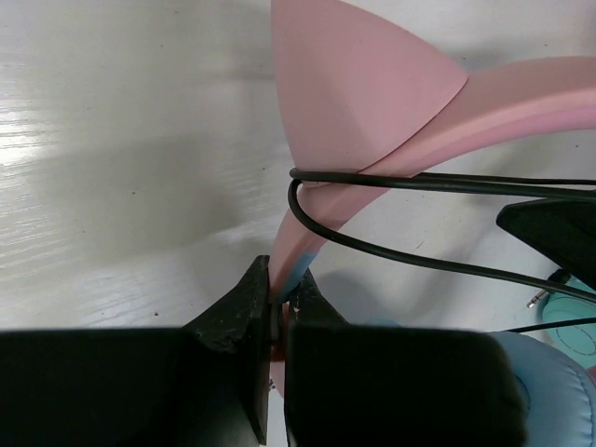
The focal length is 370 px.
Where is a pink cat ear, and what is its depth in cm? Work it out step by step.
Position in the image: (363, 84)
Endpoints: (277, 85), (462, 85)
Apparent size = 462 - 277 = 185 px
Physical size ~ 4.3 cm
Depth = focal length * physical size / apparent size = 370 * 4.3 / 185 = 8.6 cm
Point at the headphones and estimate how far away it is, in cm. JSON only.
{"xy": [377, 107], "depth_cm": 8.3}
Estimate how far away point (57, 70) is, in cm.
11.7
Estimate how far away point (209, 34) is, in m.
0.136
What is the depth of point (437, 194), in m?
0.230
